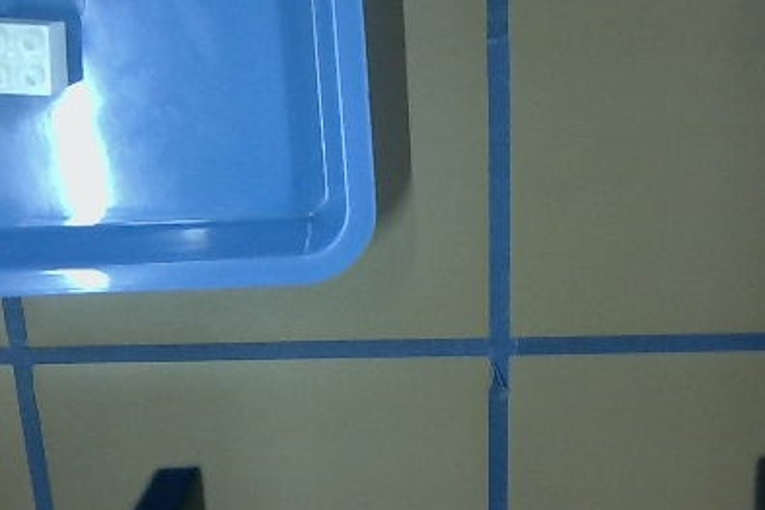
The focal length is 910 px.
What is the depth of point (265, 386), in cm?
46.4
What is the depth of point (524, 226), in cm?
43.8
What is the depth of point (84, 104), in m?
0.429
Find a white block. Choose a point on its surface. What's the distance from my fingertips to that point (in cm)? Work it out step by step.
Where the fingertips would meet: pixel (473, 481), depth ≈ 16.0 cm
White block: pixel (20, 49), depth ≈ 40.3 cm
Ahead = object depth - fingertip depth = 40.3 - 16.0 = 24.3 cm
Right of the fingertips ≈ -18.4 cm
Down from the fingertips ≈ -10.5 cm
Distance = √(ahead² + right² + down²) = √(24.3² + (-18.4)² + (-10.5)²) = 32.2 cm
